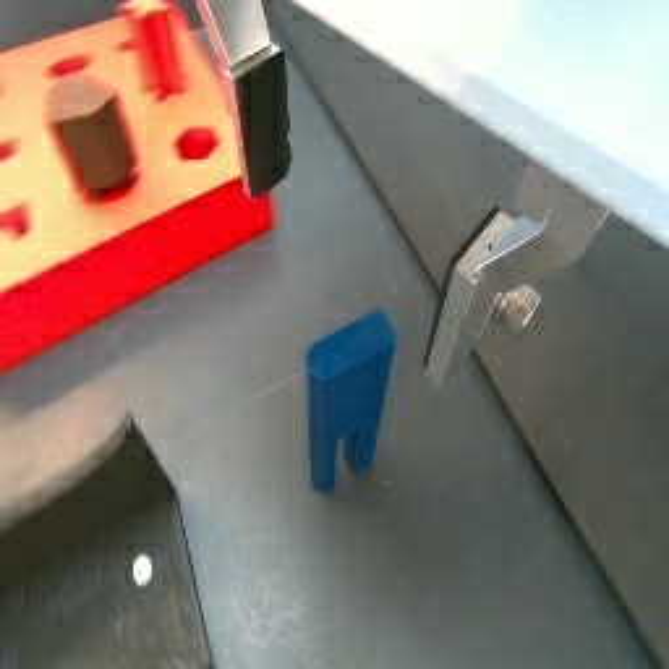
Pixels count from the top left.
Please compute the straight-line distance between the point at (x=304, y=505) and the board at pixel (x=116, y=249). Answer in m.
About 0.179 meters
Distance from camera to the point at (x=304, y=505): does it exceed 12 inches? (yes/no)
No
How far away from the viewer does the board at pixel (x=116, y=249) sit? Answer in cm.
About 27.4 centimeters
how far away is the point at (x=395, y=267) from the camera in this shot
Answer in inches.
About 12.8 inches
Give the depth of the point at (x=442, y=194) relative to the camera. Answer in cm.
About 31.3 centimeters
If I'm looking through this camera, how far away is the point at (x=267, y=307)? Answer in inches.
About 12.1 inches
